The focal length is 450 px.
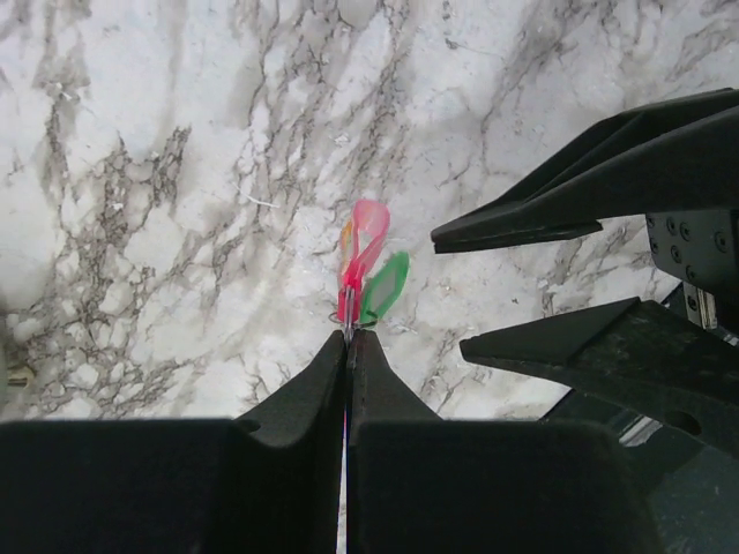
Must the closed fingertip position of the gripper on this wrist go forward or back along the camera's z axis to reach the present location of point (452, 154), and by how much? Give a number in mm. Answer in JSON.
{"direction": "forward", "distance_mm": 182}

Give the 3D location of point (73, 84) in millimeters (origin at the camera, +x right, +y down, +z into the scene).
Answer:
(-226, -149, 337)

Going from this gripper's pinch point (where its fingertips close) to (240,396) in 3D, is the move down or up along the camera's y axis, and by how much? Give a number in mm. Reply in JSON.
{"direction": "down", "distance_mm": 86}

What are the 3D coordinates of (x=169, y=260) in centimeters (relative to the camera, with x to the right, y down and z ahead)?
(-17.1, -1.9, 37.8)

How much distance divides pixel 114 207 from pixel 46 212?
0.203ft

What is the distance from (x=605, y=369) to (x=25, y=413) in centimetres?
52.9

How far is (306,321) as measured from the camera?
386mm

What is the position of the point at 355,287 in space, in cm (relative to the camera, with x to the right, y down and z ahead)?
(-0.6, 0.2, 15.7)

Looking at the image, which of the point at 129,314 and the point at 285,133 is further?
the point at 129,314

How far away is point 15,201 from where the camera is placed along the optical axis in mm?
372

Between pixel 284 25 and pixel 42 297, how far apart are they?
316 millimetres

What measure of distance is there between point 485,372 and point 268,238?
0.703 ft

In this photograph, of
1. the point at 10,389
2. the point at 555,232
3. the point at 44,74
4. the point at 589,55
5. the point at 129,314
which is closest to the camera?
the point at 555,232

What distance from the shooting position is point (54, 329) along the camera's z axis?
1.347 ft

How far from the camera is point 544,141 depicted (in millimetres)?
322

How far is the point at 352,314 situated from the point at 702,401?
0.338 ft

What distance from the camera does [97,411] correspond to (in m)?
0.438

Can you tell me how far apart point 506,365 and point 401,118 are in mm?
219

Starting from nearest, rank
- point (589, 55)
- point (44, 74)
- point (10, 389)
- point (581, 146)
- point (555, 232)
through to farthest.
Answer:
1. point (555, 232)
2. point (581, 146)
3. point (589, 55)
4. point (44, 74)
5. point (10, 389)

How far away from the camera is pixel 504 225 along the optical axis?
14.4 cm

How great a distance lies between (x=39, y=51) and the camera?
1.086 ft

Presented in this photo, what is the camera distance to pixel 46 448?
0.106 ft

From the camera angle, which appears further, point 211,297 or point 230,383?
point 230,383

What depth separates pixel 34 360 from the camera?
0.424m

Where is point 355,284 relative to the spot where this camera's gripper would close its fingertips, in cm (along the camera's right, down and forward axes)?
(0.1, -1.8, 0.8)

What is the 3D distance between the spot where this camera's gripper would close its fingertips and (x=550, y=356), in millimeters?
68

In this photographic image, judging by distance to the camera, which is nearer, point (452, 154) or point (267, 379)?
point (452, 154)
